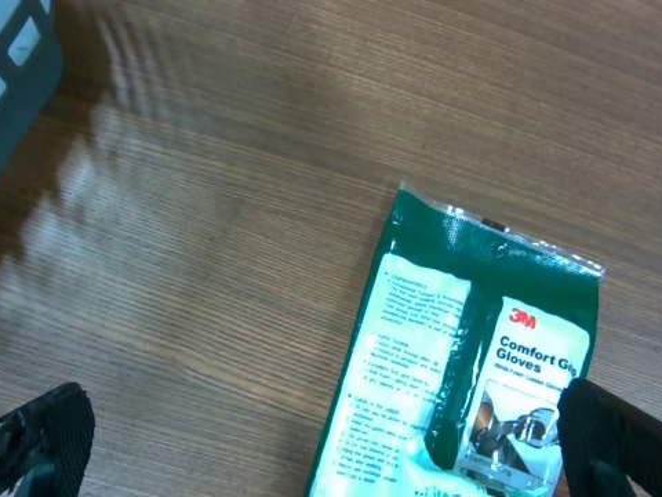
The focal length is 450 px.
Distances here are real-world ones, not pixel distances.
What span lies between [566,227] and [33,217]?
31.2 cm

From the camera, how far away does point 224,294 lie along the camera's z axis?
0.801 feet

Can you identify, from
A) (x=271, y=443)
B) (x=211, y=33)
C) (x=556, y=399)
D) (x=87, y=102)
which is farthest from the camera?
(x=211, y=33)

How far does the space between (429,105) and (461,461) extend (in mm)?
210

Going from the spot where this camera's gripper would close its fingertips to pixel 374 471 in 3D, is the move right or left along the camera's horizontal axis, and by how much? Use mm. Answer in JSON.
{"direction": "right", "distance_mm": 23}

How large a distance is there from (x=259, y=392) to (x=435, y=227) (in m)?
0.14

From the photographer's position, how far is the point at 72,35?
10.46 inches

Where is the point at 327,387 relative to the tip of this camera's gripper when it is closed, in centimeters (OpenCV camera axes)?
(0.0, 4.1, 14.6)

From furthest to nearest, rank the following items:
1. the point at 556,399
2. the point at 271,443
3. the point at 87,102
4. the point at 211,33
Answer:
the point at 211,33, the point at 87,102, the point at 271,443, the point at 556,399

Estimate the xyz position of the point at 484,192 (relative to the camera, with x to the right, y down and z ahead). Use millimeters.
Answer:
(96, -35, 280)

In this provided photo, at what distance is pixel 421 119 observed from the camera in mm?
285

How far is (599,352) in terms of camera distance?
0.27m

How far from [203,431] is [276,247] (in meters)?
0.10

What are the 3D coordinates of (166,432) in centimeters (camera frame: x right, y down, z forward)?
(-8.4, 9.3, 22.5)

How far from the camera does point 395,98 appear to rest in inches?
11.26

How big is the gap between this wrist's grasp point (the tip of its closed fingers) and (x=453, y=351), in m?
0.16

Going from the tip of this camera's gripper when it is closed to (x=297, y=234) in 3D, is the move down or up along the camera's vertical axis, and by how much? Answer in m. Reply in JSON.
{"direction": "up", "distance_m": 0.042}

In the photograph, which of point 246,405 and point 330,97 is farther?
point 330,97

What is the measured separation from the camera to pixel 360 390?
0.23m

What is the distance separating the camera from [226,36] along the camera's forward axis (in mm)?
279

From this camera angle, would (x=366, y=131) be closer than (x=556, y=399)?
No

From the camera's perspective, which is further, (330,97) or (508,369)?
(330,97)

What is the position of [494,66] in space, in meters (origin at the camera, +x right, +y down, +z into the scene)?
(0.110, -0.122, 0.302)

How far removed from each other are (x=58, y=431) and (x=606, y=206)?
12.45 inches

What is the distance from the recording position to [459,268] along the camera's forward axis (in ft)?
0.83

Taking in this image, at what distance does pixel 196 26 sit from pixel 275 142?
0.09 meters

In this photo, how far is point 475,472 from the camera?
22.7cm
